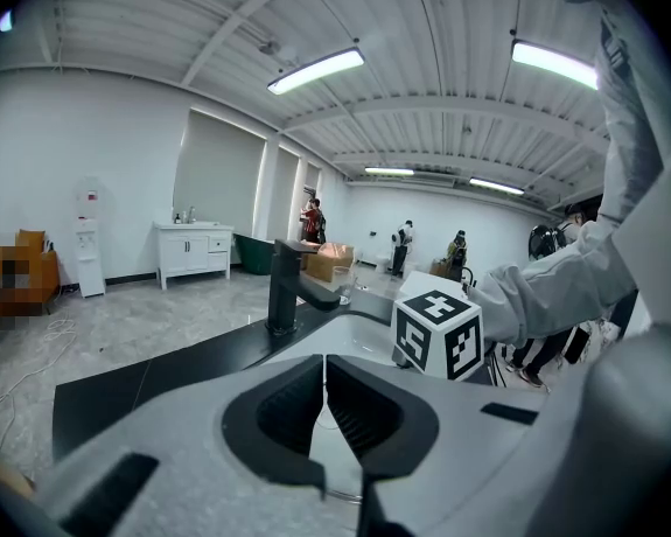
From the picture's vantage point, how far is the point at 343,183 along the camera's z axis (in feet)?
15.970

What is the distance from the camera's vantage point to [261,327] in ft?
1.062

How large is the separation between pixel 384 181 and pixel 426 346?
5123mm

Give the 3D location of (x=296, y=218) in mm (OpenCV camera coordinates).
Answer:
(-905, -1185, 4028)

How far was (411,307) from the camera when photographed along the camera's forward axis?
16.6 centimetres

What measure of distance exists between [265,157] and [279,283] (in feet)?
11.593

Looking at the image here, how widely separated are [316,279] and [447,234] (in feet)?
11.379

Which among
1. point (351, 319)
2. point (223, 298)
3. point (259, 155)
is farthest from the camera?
point (259, 155)

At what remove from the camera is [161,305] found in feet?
4.282

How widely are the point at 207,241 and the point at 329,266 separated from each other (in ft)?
6.503

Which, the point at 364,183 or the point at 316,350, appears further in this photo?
the point at 364,183

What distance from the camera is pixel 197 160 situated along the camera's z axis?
6.254ft

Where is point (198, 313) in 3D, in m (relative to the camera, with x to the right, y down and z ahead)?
(-1.334, 0.445, 1.416)

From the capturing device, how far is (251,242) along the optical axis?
8.176 feet

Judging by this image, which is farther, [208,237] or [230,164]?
[230,164]

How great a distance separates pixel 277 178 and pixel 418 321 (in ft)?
12.633

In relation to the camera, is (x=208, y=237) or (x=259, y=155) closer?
(x=208, y=237)

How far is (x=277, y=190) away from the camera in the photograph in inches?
132.32

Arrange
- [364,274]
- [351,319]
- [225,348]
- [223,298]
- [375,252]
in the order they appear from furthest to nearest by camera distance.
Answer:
[375,252] → [364,274] → [223,298] → [351,319] → [225,348]

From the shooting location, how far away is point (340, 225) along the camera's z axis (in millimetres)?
5268

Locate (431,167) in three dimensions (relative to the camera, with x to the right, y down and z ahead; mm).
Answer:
(2266, -2351, 3573)

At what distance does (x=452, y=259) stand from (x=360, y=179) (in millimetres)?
3270

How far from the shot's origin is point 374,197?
479.2 cm
